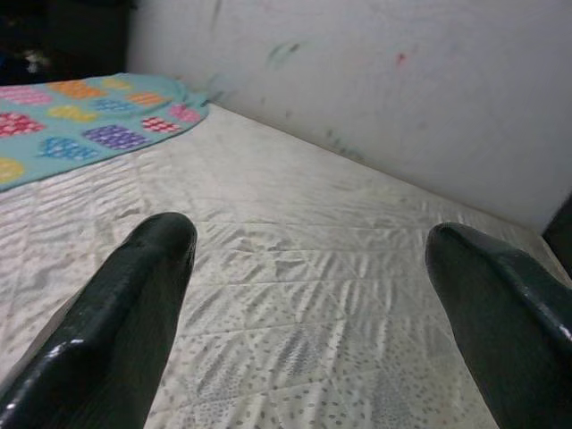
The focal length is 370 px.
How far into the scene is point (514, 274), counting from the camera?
The depth is 6.9 centimeters.
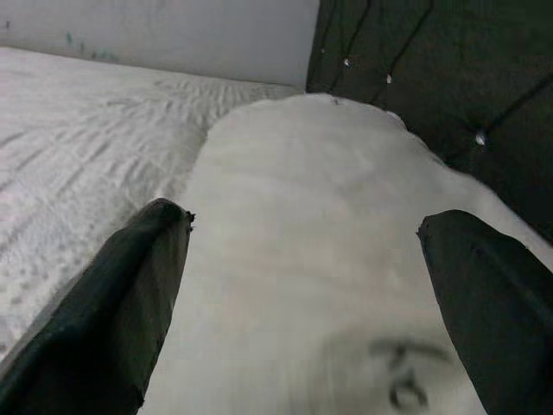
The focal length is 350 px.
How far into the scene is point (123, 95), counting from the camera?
The depth is 91.9 centimeters.
